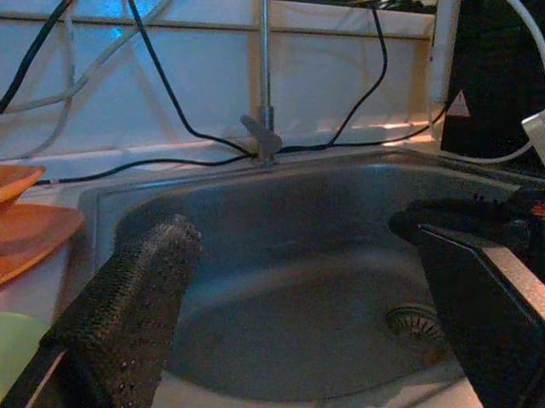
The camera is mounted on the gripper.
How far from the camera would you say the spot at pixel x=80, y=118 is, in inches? 17.7 inches.
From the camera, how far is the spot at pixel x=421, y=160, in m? 0.561 metres.
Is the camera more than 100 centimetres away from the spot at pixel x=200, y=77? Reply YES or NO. NO.
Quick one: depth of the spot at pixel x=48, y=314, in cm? 20.5 centimetres.
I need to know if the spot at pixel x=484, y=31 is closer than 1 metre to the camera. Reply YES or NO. YES.
